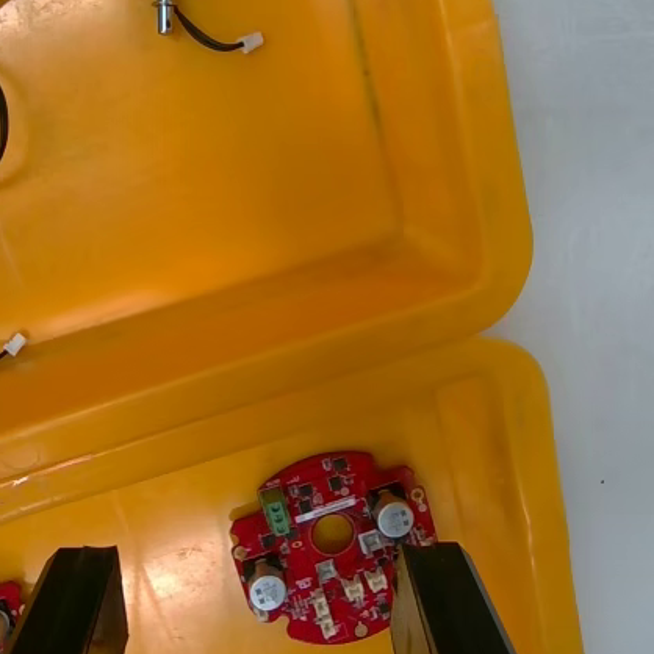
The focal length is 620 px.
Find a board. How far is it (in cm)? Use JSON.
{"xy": [327, 546], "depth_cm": 28.2}
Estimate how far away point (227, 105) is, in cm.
23.3
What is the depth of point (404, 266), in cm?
22.5
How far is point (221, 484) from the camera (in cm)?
27.3
